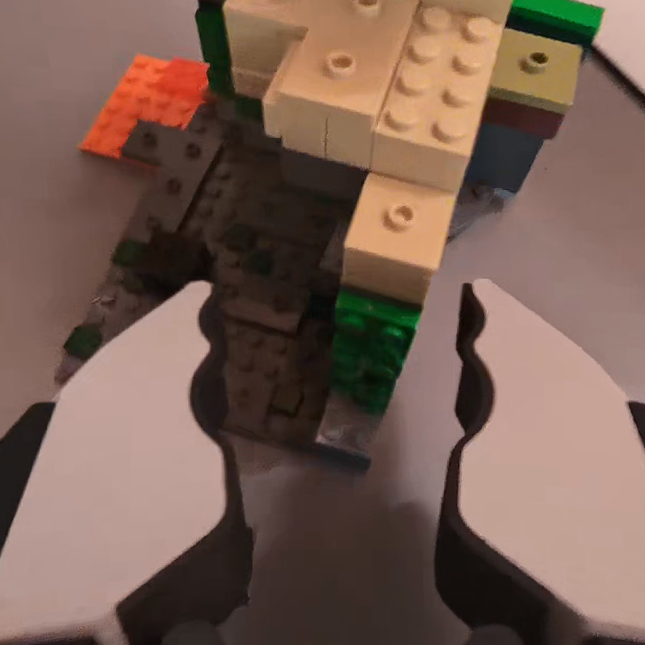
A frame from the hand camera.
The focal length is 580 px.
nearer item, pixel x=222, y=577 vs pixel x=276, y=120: pixel x=222, y=577
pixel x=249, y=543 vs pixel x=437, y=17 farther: pixel x=437, y=17
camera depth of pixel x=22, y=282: 19.2 cm
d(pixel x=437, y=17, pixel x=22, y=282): 15.2 cm
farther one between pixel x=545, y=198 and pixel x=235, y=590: pixel x=545, y=198
